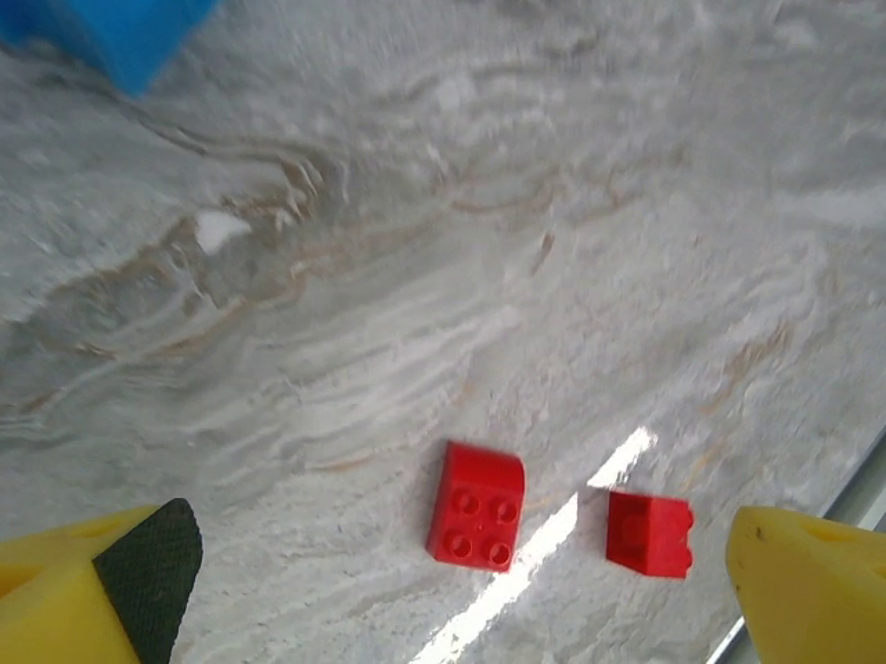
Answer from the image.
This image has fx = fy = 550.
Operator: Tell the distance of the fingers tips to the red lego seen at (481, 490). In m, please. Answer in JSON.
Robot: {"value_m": 0.129}
